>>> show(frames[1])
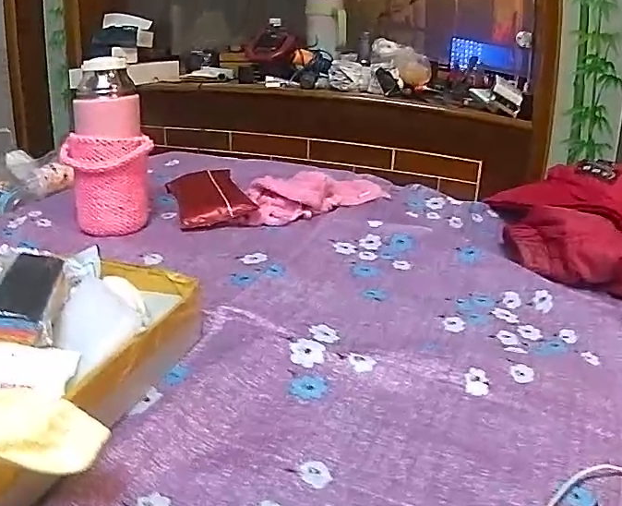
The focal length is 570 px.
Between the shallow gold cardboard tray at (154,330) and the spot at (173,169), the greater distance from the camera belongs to the spot at (173,169).
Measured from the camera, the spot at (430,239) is 589 mm away.
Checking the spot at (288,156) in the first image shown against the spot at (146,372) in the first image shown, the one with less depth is the spot at (146,372) in the first image shown.
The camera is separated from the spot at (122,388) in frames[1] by 285 mm.
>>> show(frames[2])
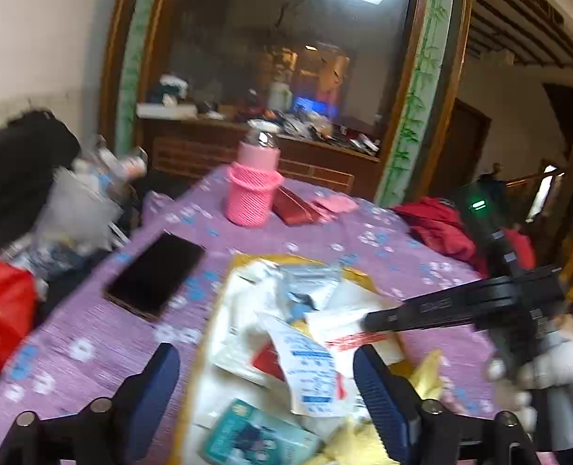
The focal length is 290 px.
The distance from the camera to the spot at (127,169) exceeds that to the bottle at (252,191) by 535 mm.
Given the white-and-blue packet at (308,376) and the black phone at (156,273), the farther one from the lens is the black phone.
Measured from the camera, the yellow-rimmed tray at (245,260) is 363 mm away.
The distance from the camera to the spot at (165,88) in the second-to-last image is 1425 mm.
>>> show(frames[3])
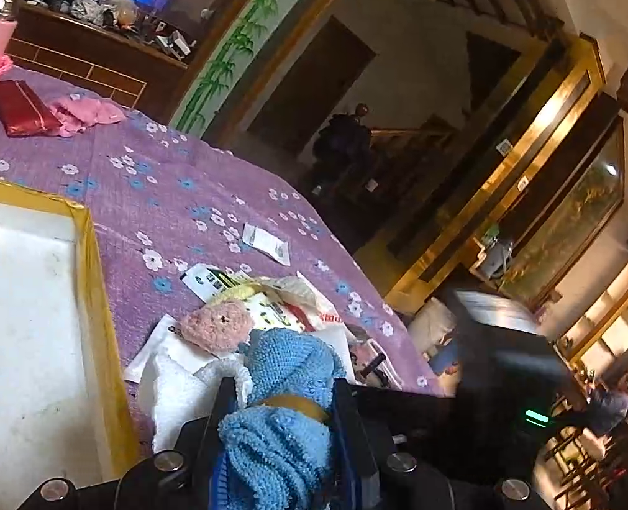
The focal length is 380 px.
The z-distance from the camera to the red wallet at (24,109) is 380 mm.
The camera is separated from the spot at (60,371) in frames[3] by 200 mm.
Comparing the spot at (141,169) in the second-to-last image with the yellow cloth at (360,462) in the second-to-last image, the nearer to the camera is the yellow cloth at (360,462) in the second-to-last image.
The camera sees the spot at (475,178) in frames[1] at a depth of 1275 mm.
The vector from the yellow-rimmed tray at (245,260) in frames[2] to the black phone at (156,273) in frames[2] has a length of 114 mm.
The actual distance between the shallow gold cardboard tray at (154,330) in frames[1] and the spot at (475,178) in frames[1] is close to 1094 mm.
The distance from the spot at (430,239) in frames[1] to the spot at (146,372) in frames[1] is 365 mm.
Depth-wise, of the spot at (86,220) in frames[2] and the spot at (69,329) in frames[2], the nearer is the spot at (69,329) in frames[2].
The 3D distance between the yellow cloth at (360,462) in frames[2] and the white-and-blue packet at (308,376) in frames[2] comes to 73 mm.
